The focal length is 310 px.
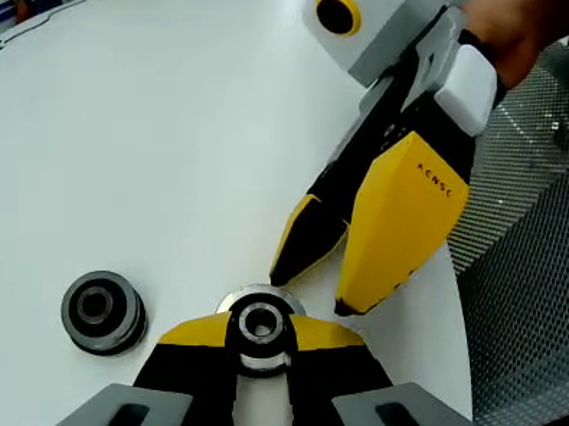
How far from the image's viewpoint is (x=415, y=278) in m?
0.17

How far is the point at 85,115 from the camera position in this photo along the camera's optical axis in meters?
0.25

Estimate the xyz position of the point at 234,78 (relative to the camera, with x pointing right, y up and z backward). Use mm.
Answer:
(-56, 152, -317)

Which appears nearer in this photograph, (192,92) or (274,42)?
(192,92)

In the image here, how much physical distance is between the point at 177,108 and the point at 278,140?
0.11 metres

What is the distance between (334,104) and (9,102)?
423mm

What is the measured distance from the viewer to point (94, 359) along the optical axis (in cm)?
11.9

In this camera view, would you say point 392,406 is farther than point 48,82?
No

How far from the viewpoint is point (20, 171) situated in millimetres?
190

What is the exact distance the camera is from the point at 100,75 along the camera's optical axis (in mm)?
312

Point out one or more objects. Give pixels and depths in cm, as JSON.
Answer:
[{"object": "wheel", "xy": [261, 325], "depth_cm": 13.1}, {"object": "table", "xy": [176, 110], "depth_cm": 26.5}]

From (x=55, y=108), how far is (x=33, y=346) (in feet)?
0.88

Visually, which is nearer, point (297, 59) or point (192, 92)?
point (192, 92)

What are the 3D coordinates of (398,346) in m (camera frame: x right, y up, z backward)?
(0.061, -0.071, -0.143)

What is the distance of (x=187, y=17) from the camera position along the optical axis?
50.7cm

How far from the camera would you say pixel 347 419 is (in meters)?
0.06

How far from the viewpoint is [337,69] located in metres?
0.36

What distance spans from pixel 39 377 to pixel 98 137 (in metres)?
0.21
